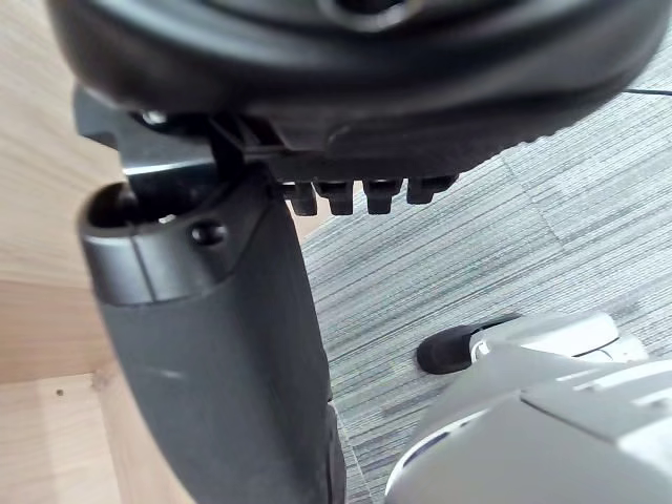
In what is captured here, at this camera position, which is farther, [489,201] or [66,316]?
[489,201]

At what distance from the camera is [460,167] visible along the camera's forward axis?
2.75 inches

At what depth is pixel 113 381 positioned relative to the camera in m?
0.648

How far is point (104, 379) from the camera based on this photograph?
2.146 ft

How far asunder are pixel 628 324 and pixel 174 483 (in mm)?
814

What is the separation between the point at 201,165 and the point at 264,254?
19 mm

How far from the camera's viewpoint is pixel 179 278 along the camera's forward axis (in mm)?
48

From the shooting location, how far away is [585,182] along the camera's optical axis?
54.0 cm

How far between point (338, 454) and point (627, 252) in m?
0.611

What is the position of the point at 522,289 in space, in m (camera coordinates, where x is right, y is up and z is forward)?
(0.304, -0.056, 0.540)

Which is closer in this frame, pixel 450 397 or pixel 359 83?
pixel 359 83

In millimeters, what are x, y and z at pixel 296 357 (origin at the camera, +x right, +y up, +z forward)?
(-10, -22, 70)

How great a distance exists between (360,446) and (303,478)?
578 mm

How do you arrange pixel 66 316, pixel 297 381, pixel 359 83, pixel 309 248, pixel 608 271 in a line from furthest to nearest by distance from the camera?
1. pixel 309 248
2. pixel 608 271
3. pixel 66 316
4. pixel 297 381
5. pixel 359 83

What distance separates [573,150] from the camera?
0.555 m

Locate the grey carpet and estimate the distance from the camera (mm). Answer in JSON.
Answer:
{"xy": [473, 264], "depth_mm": 570}

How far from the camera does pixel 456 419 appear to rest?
6.12 inches

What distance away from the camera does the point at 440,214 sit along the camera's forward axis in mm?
602
